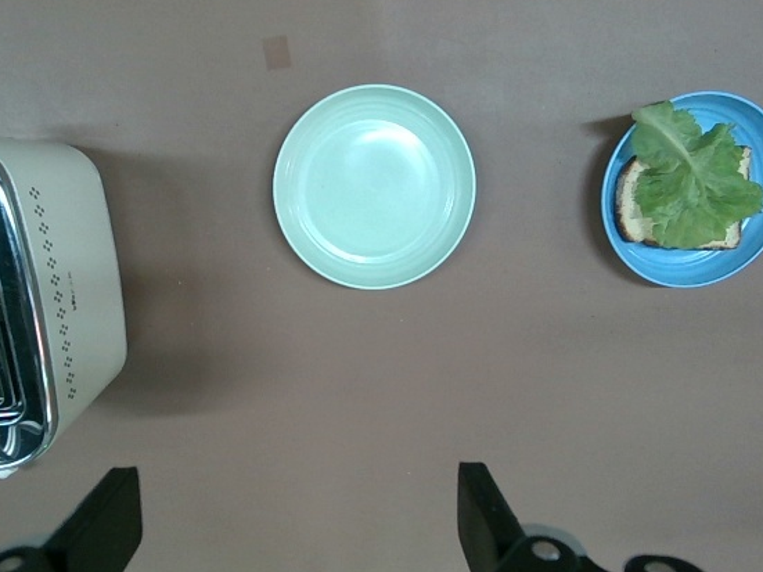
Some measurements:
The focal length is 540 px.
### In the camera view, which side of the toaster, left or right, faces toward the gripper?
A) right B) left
A

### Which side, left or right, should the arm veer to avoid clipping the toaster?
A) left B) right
B

